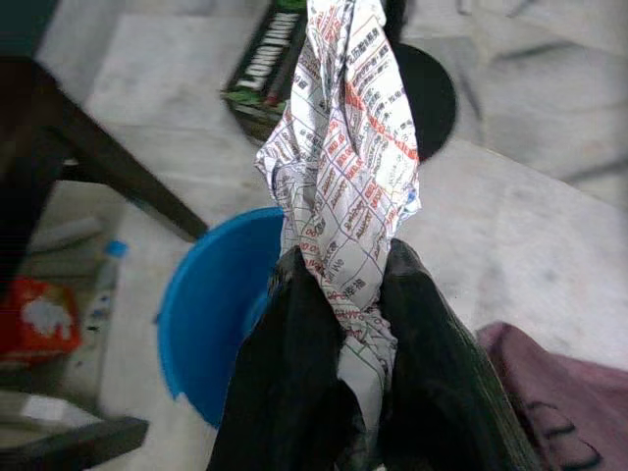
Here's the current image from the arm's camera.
viewer distance to the crumpled printed paper at pixel 348,167: 74 mm
depth of the surface at 508,105: 765 mm
depth offset the surface at 552,408 relative to the surface at 312,173: 357 mm
the surface at 513,348 distance to camera: 559 mm
distant one of the surface at 224,168, the surface at 588,287: the surface at 224,168
